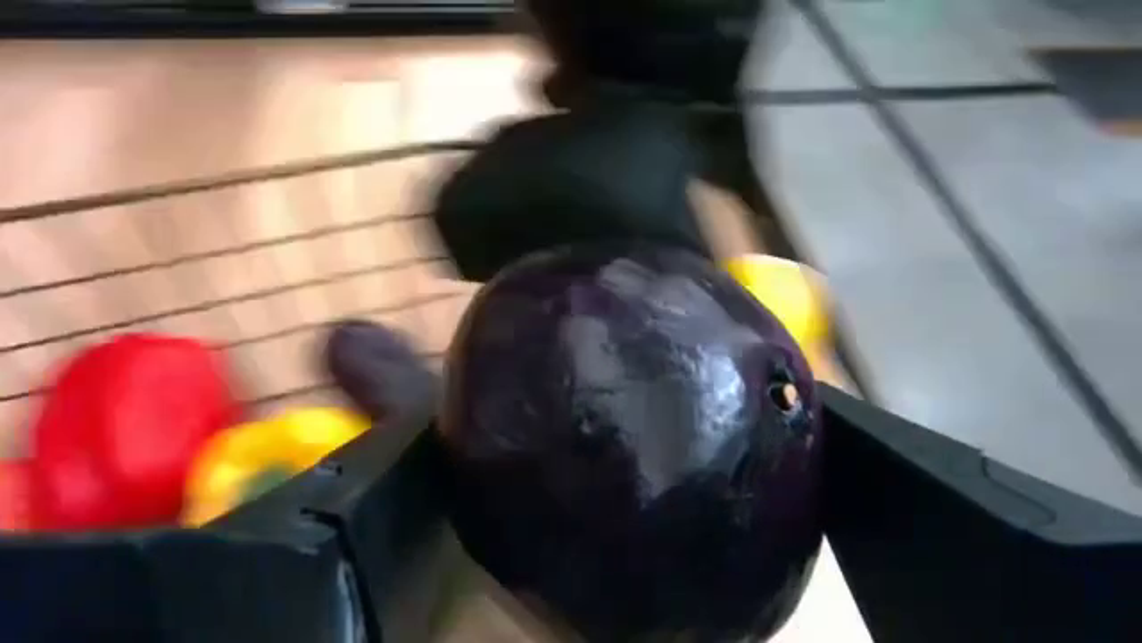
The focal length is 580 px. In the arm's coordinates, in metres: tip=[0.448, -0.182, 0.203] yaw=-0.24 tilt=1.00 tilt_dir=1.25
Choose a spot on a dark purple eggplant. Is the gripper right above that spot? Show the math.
Dark purple eggplant: pixel (625, 449)
Spot straight below the gripper: (624, 422)
Offset right in the picture ≈ -0.008 m
Offset up in the picture ≈ -0.019 m
Picture right, in the arm's axes = (cos(yaw), sin(yaw)) = (cos(-0.24), sin(-0.24)) = (0.971, -0.238)
Picture up, in the arm's axes = (-sin(yaw), cos(yaw)) = (0.238, 0.971)
Move = offset right × picture right + offset up × picture up = -0.008 × (0.971, -0.238) + (-0.019) × (0.238, 0.971) = (-0.012, -0.017) m
Target = tip + move = (0.448, -0.182) + (-0.012, -0.017) = (0.436, -0.199) m
Length of the move = √((-0.012)² + (-0.017)²) = 0.021 m
Lined up (within 0.02 m)? 0.021 ≥ 0.02, so no
